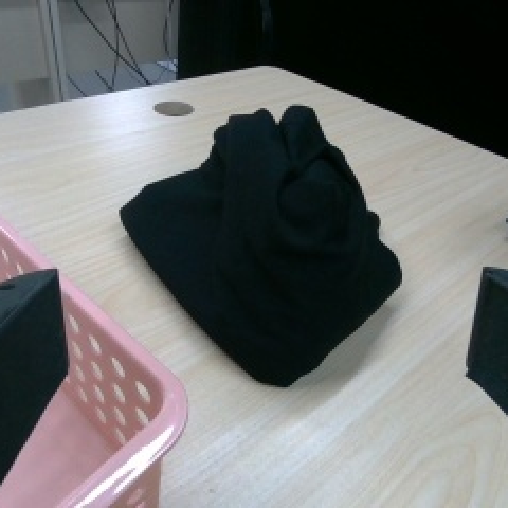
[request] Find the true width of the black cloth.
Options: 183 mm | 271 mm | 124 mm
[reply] 124 mm
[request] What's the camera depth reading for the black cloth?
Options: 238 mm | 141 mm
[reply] 238 mm
